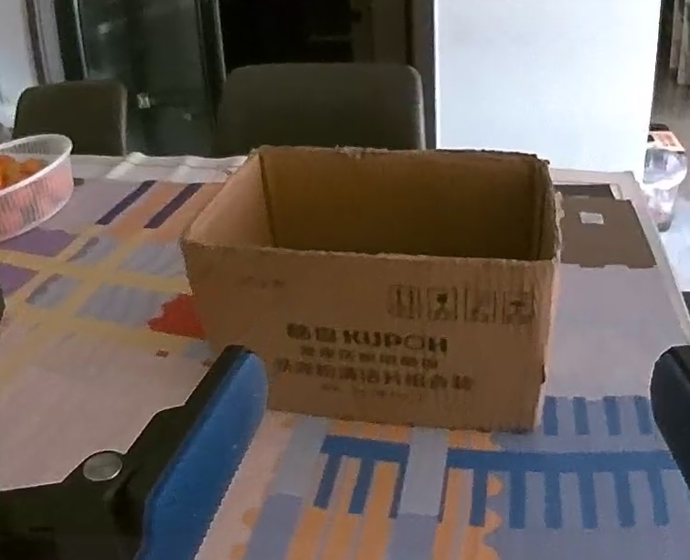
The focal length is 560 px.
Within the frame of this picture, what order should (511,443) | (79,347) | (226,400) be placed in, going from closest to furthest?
(226,400) < (511,443) < (79,347)

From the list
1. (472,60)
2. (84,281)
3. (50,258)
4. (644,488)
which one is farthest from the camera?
(472,60)

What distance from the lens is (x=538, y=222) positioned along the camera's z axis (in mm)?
406

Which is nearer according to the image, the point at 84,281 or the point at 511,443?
the point at 511,443

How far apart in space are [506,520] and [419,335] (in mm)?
130

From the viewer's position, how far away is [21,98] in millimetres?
1048

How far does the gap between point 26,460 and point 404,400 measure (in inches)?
12.06

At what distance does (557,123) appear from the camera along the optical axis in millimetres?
1400

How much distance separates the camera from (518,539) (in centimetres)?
30.6

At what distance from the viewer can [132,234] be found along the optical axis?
26.85 inches

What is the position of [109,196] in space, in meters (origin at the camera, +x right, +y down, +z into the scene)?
(-0.358, -0.110, 0.789)

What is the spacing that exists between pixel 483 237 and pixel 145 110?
1835 mm

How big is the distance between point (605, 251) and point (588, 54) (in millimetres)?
976

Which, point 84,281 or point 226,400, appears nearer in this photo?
point 226,400

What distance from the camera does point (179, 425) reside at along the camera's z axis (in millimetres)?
97

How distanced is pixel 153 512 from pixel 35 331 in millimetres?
538

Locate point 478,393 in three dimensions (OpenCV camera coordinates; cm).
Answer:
(8.4, 7.5, 35.6)

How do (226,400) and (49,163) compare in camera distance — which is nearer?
(226,400)

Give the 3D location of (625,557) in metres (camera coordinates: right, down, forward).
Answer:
(0.154, 0.173, 0.277)

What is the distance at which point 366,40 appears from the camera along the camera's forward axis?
1694 millimetres

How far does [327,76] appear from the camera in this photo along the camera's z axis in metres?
0.90

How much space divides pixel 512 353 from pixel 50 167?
2.215 ft

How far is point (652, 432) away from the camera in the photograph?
34.9 cm
